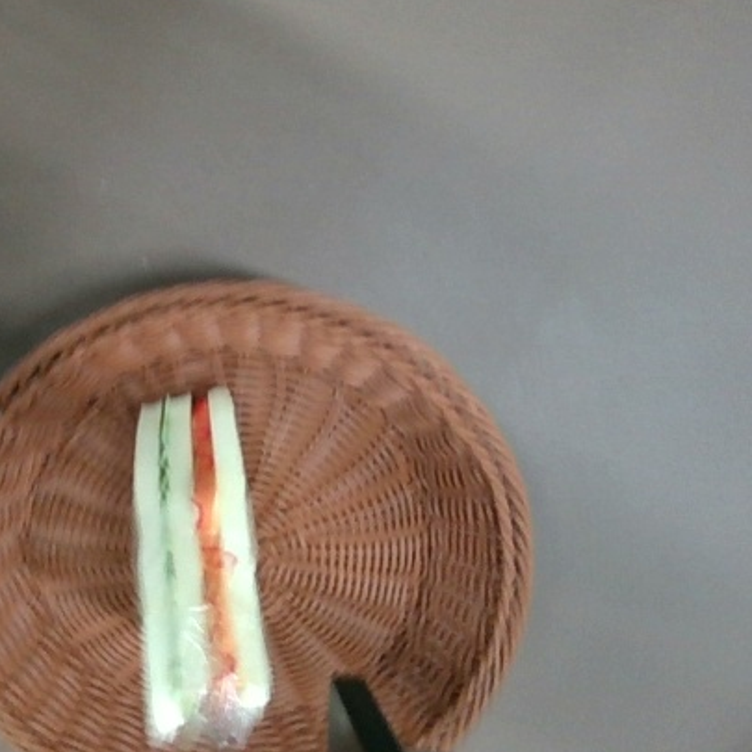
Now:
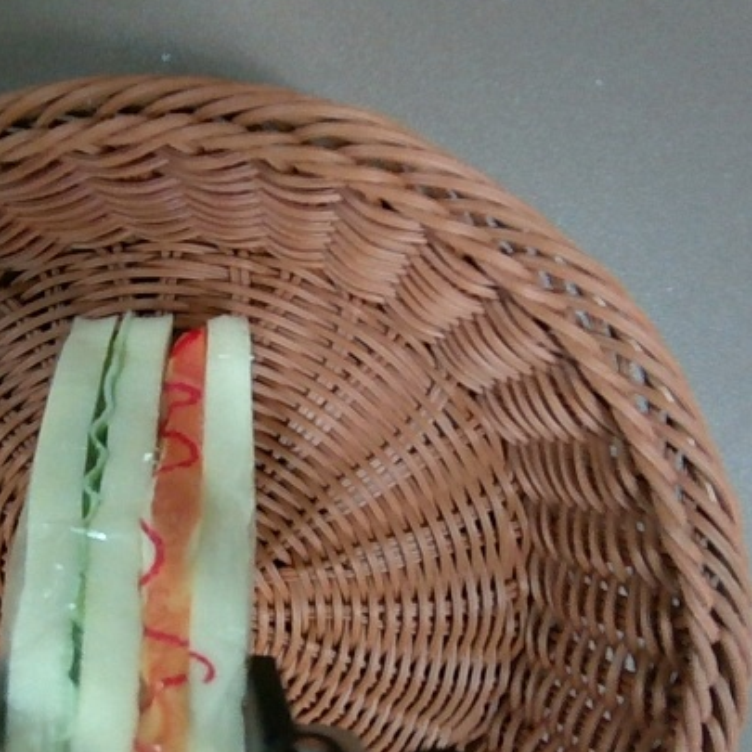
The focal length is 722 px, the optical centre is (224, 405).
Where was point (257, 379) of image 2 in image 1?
[242, 414]
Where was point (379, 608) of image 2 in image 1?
[345, 518]
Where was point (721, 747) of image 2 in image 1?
[524, 525]
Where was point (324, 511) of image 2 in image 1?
[299, 474]
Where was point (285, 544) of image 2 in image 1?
[284, 499]
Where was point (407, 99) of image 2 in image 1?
[276, 248]
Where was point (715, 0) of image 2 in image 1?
[409, 164]
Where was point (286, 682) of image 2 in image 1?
[308, 578]
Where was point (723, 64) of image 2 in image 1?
[424, 191]
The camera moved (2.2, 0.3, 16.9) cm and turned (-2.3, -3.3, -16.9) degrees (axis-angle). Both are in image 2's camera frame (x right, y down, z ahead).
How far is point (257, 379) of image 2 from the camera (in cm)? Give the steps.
Same point in image 1: (242, 414)
Lens distortion: small
Without the rotation = (242, 414) rotated by (2.3, 3.3, 16.9) degrees = (284, 396)
Shift in x = 284 - 257 = 27 px
Pixels from centre = 284 - 224 = 60 px
Depth = (focal length * move right - pixels from centre * move ahead) / shift = (722 * 2.2 - 60 * 16.9) / 27 = (1588.4 - 1014) / 27 = 574.4 / 27 = 21.3 cm
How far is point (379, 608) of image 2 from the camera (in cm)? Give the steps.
Same point in image 1: (345, 518)
Lens distortion: small
Without the rotation = (345, 518) rotated by (2.3, 3.3, 16.9) degrees = (353, 526)
Shift in y = 526 - 608 = -82 px
Pixels from centre = 526 - 405 = 121 px
Depth = (focal length * move down - pixels from centre * move ahead) / shift = (722 * 0.3 - 121 * 16.9) / (-82) = (216.6 - 2044.9) / (-82) = -1828.3 / (-82) = 22.3 cm
